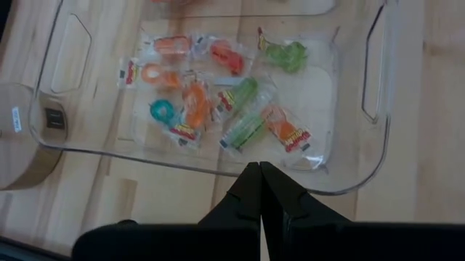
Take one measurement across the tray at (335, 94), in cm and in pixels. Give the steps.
True size ≈ 40.5 cm
Edge pixels: (34, 97), (388, 97)
Size in pixels = 388 − 34 = 354 px
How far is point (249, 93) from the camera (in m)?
0.26
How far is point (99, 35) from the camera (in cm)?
32.2
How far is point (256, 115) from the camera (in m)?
0.25
